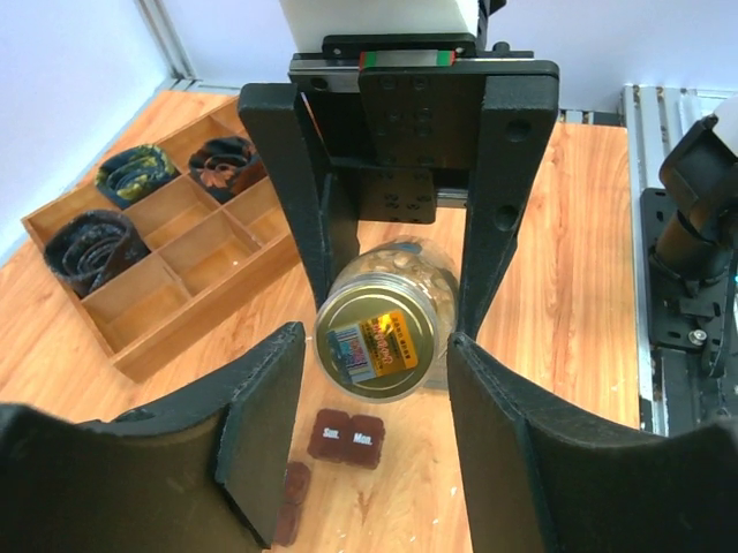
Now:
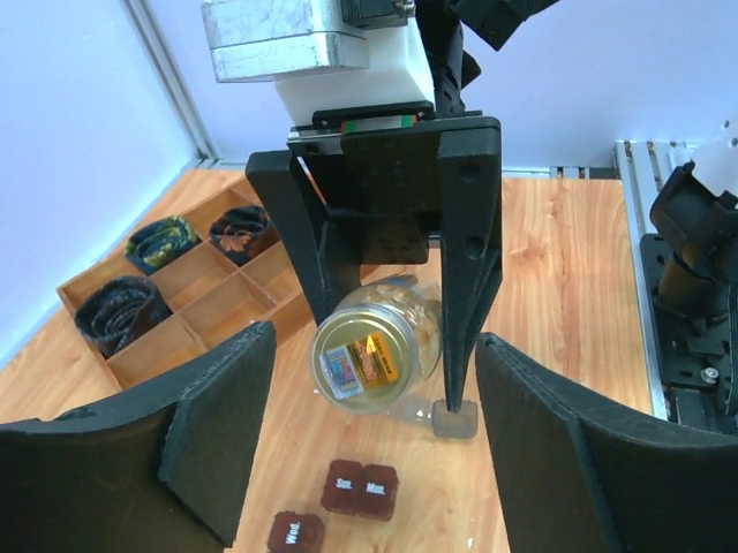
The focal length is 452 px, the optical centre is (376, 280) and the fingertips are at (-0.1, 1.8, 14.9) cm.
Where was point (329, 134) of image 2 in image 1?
[342, 66]
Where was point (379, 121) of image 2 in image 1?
[409, 55]
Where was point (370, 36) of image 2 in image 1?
out of view
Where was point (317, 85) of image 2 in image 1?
[334, 3]
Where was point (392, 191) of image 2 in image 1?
[410, 142]
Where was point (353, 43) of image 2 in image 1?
out of view
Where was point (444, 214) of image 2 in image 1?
[476, 177]
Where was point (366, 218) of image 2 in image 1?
[373, 170]
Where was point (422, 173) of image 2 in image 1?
[452, 123]
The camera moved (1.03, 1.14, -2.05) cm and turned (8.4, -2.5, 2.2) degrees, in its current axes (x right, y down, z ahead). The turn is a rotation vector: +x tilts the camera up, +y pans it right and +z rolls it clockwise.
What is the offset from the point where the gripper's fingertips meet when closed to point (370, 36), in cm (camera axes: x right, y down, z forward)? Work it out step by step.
In image 1: out of view, so can't triangulate
Depth by eye ≈ 14.8 cm
Right of the camera = (x - centre x) × depth / focal length = (370 - 376) × 14.8 / 452 = -0.2 cm
Down from the camera = (y - centre y) × depth / focal length = (36 - 280) × 14.8 / 452 = -8.0 cm
Offset = (right, down, depth) - fingertips = (-0.2, -8.0, 14.8) - (-0.1, 1.8, 14.9) = (-0.1, -9.8, -0.1) cm
Between the fingers? no
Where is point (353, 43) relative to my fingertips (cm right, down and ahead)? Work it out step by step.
In image 1: out of view, so can't triangulate
Depth by eye ≈ 13.8 cm
Right of the camera = (x - centre x) × depth / focal length = (353 - 376) × 13.8 / 452 = -0.7 cm
Down from the camera = (y - centre y) × depth / focal length = (43 - 280) × 13.8 / 452 = -7.2 cm
Offset = (right, down, depth) - fingertips = (-0.7, -7.2, 13.8) - (-0.1, 1.8, 14.9) = (-0.6, -9.0, -1.1) cm
Between the fingers? no
